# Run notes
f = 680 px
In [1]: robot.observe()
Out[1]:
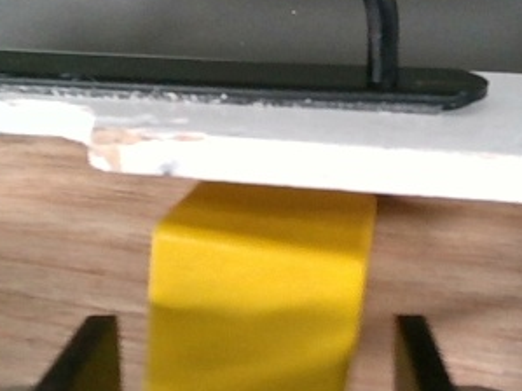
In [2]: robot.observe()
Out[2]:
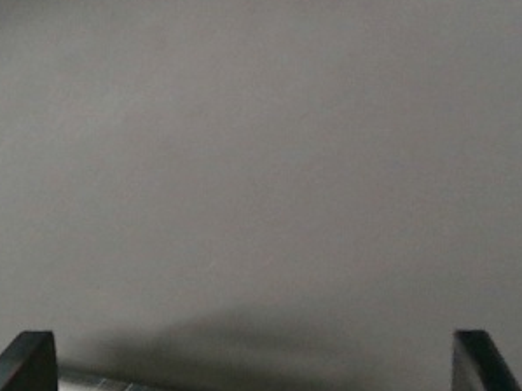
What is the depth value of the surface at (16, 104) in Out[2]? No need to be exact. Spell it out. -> Fifty-eight centimetres
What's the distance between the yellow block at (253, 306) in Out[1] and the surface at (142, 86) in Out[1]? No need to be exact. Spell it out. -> Five centimetres
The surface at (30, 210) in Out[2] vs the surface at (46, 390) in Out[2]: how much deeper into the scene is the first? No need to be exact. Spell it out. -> Forty-four centimetres
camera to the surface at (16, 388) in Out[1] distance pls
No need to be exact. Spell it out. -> Twenty-three centimetres
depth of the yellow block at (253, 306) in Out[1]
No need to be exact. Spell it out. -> Fifteen centimetres
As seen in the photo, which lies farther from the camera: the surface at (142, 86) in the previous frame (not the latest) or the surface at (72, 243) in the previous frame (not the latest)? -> The surface at (72, 243) in the previous frame (not the latest)
